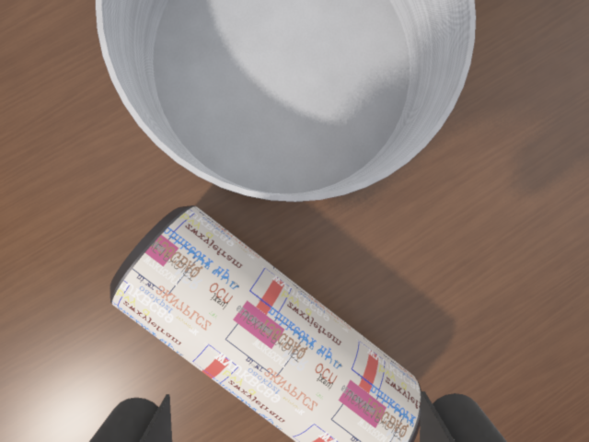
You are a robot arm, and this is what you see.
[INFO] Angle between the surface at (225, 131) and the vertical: 90 degrees
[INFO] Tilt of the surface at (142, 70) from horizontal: 84 degrees
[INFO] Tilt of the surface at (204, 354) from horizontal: 34 degrees
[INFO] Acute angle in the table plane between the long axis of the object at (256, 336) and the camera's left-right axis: 38 degrees
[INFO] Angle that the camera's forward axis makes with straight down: 5 degrees
